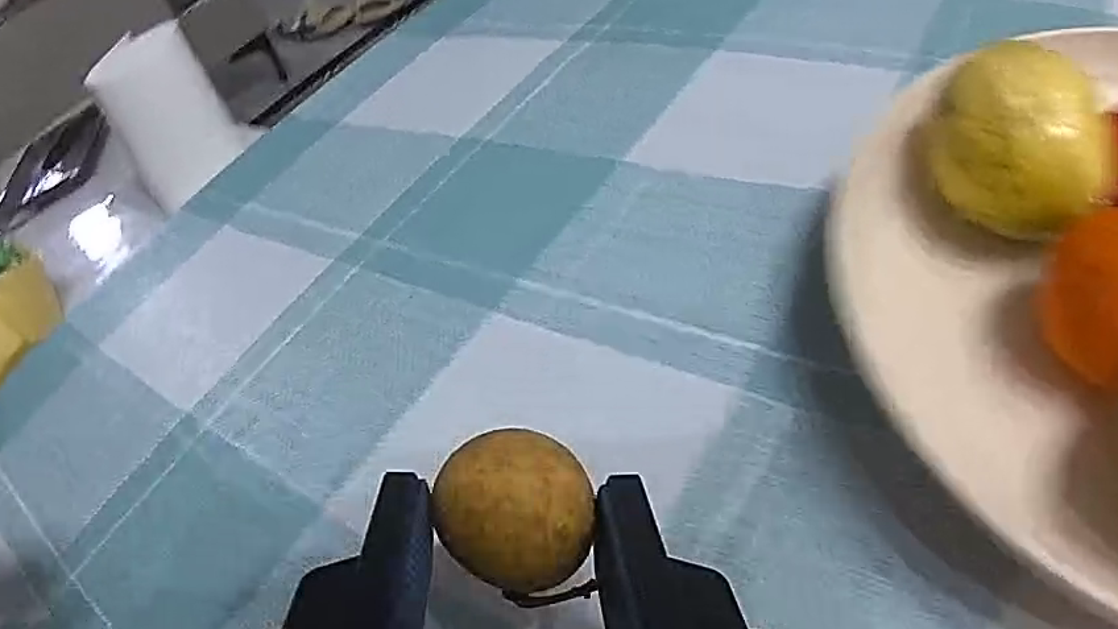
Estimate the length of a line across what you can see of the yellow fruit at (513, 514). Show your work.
Actual span: about 2.6 cm
Endpoints: (513, 429), (513, 591)
Span in the image = 591 - 429 = 162 px
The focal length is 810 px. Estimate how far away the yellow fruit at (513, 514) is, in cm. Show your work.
Distance = focal length * actual span / span in the image = 810 * 2.6 / 162 = 13.0 cm
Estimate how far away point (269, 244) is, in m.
0.313
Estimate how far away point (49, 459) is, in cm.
25.7
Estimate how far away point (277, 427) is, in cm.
23.7
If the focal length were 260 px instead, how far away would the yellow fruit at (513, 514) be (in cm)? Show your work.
Distance = focal length * actual span / span in the image = 260 * 2.6 / 162 = 4.2 cm
